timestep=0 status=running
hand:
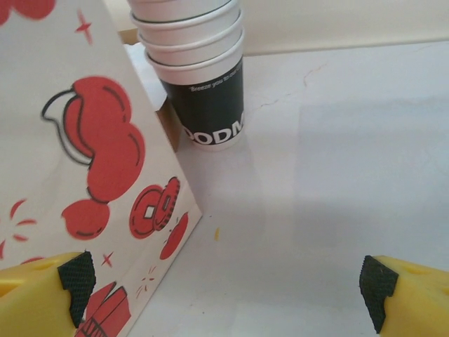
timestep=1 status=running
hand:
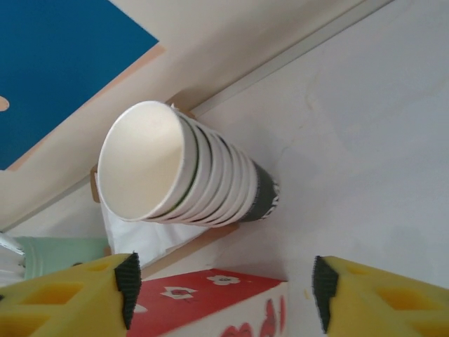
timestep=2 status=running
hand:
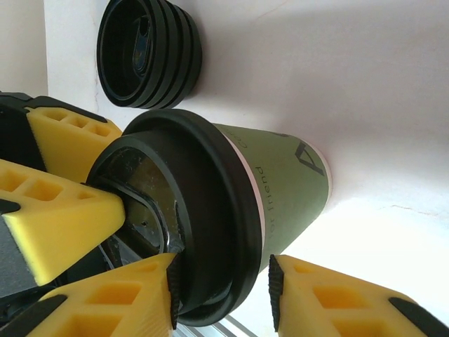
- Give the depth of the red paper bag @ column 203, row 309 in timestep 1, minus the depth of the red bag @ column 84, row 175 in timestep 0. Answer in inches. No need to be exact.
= 3
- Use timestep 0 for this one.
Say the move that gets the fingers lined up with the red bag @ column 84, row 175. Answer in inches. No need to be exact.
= left by 3, up by 0
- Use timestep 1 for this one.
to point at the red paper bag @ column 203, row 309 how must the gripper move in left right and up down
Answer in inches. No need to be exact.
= left by 1, down by 4
